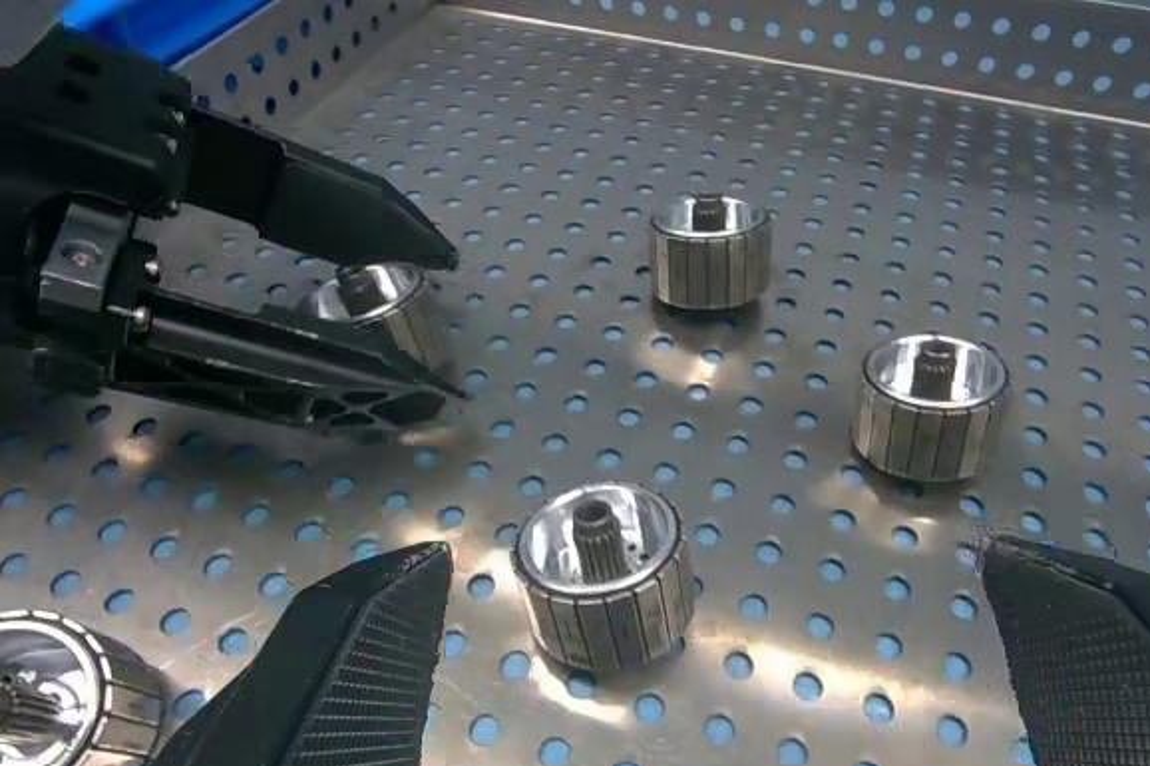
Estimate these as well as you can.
[request] In this image, is the metal roller at (599, 556) narrower than 2.1 centimeters?
[reply] No.
[request] The metal roller at (599, 556) — depth?
[reply] 16.3 centimeters.
